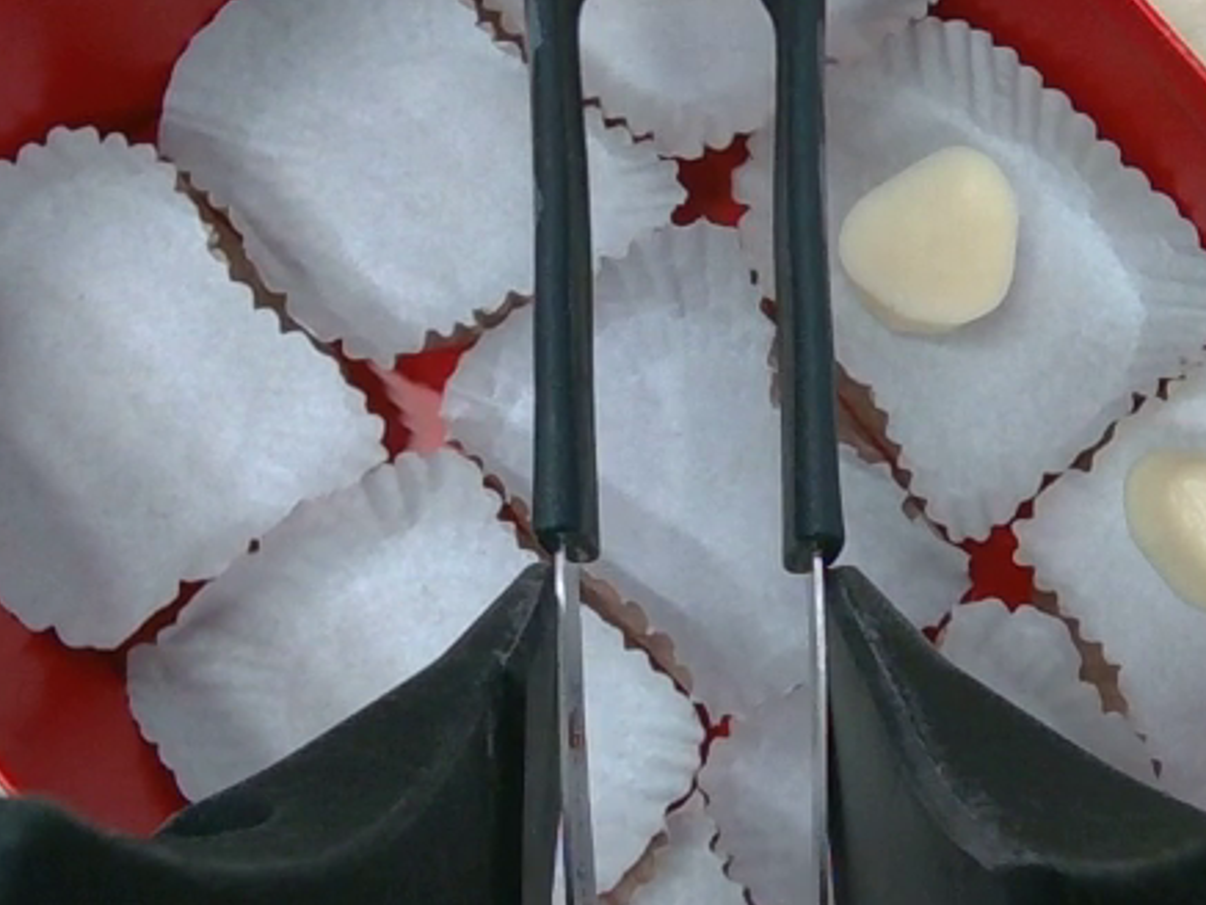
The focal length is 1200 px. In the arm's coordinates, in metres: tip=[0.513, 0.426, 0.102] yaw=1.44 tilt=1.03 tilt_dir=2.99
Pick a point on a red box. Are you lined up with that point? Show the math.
Red box: at (15, 62)
Spot straight below the gripper: (684, 601)
Offset right in the picture ≈ -0.108 m
Offset up in the picture ≈ 0.085 m
Picture right, in the arm's axes = (cos(yaw), sin(yaw)) = (cos(1.44), sin(1.44)) = (0.130, 0.991)
Picture up, in the arm's axes = (-sin(yaw), cos(yaw)) = (-0.991, 0.130)
Move = offset right × picture right + offset up × picture up = -0.108 × (0.130, 0.991) + 0.085 × (-0.991, 0.130) = (-0.098, -0.096) m
Goal = tip + move = (0.513, 0.426) + (-0.098, -0.096) = (0.415, 0.330) m
Distance to move = √((-0.098)² + (-0.096)²) = 0.137 m
Lined up (within 0.02 m)? 0.137 ≥ 0.02, so no
